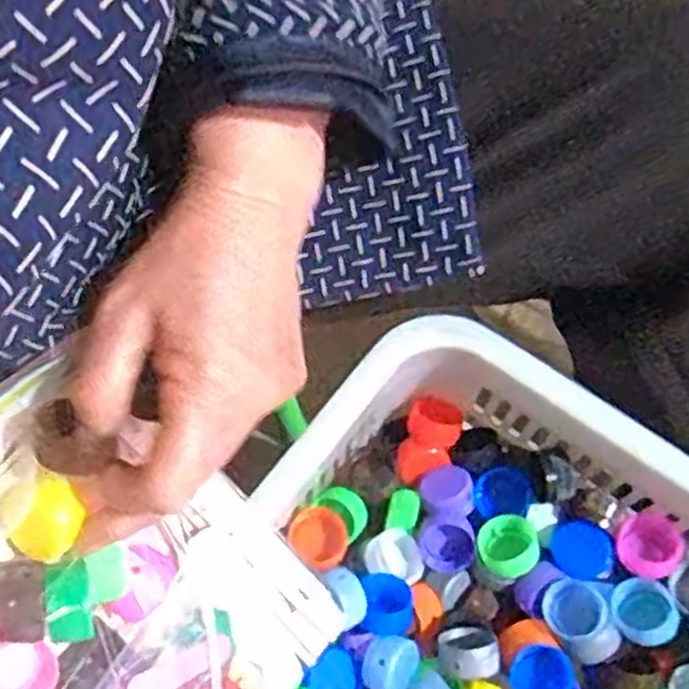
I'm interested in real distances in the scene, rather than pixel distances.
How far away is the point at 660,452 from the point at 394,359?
0.474ft

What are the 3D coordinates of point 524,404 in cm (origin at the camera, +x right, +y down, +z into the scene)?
(9.8, 3.3, 45.5)

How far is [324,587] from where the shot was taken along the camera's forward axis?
16.61 inches

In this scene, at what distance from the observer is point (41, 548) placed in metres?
0.320

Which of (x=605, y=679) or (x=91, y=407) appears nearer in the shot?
(x=91, y=407)

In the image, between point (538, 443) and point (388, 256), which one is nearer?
point (388, 256)

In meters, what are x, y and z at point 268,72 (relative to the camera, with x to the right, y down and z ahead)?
(-0.028, -0.100, 0.305)

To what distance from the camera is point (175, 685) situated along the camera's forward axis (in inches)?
14.06

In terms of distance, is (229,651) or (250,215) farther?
(229,651)

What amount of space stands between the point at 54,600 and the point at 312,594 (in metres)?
0.143

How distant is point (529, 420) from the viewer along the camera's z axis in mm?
462

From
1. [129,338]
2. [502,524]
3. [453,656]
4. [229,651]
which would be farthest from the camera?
[502,524]

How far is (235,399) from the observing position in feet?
0.971

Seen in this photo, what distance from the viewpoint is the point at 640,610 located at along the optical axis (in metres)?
0.442

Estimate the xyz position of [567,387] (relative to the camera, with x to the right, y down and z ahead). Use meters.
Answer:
(0.117, 0.023, 0.439)

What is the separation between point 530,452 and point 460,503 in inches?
2.02

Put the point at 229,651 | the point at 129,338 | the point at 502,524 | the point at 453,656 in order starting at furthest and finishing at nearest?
the point at 502,524 > the point at 453,656 > the point at 229,651 > the point at 129,338

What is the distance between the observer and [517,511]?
477 mm

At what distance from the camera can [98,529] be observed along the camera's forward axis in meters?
0.319

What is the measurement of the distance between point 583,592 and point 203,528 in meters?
0.215

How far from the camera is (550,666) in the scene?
1.447ft

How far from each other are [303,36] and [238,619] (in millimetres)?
256

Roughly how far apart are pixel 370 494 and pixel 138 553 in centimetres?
18.5
